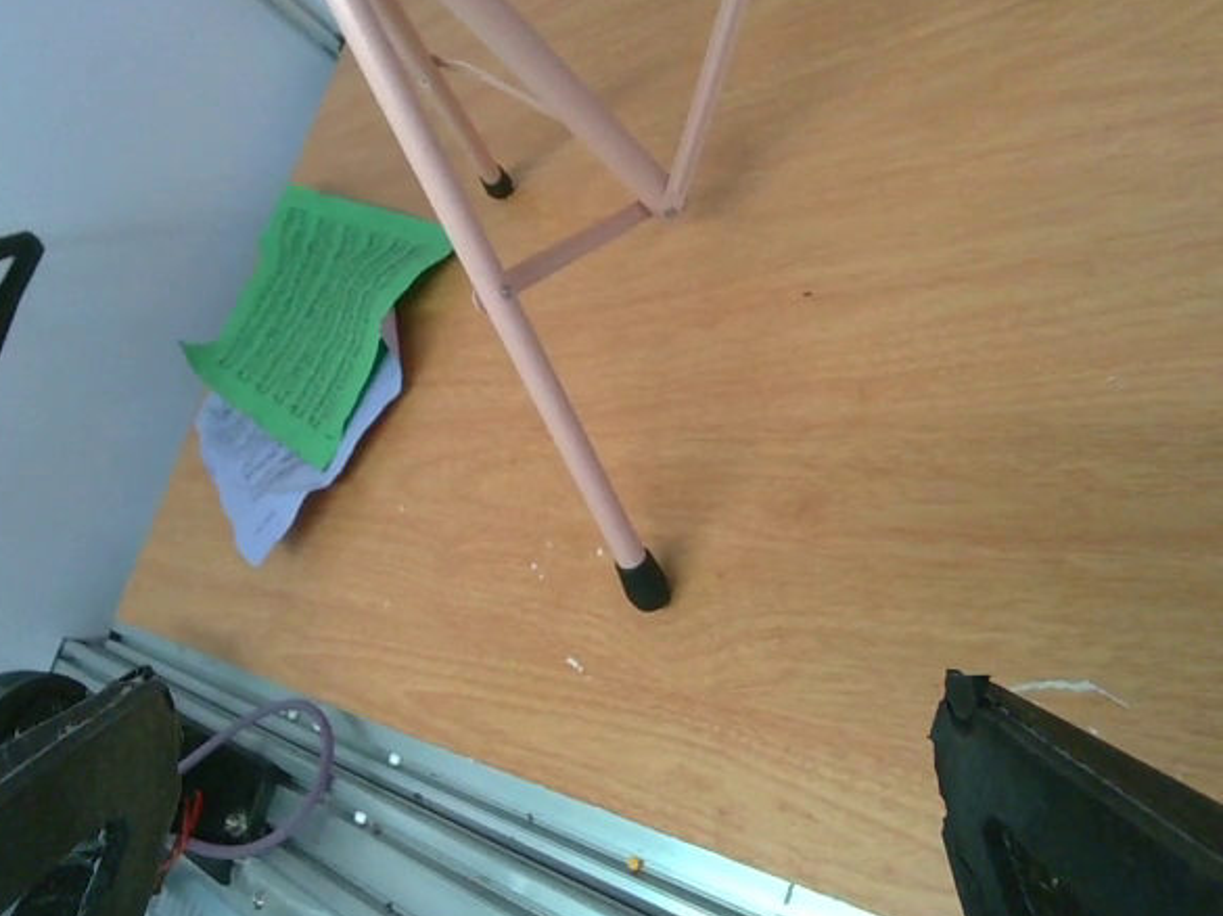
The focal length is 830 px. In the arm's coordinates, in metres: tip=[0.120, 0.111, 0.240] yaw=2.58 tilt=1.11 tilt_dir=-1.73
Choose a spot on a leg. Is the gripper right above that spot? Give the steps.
Leg: at (467, 226)
Spot straight below the gripper: (1027, 837)
Gap right in the picture ≈ -0.101 m
Gap up in the picture ≈ 0.196 m
Picture right, in the arm's axes = (cos(yaw), sin(yaw)) = (cos(2.58), sin(2.58)) = (-0.846, 0.533)
Picture up, in the arm's axes = (-sin(yaw), cos(yaw)) = (-0.533, -0.846)
Move = gap right × picture right + gap up × picture up = -0.101 × (-0.846, 0.533) + 0.196 × (-0.533, -0.846) = (-0.019, -0.220) m
Goal = tip + move = (0.120, 0.111) + (-0.019, -0.220) = (0.101, -0.109) m
Distance to move = √((-0.019)² + (-0.220)²) = 0.221 m
Lined up (within 0.02 m)? 0.221 ≥ 0.02, so no
